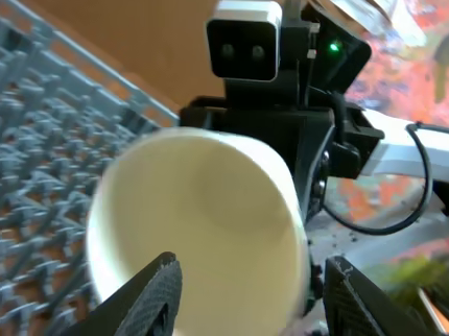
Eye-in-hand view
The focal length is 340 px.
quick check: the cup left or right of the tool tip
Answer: Left
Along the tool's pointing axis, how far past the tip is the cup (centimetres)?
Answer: 2.5 cm
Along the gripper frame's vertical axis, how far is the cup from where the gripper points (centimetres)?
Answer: Up by 0.7 cm
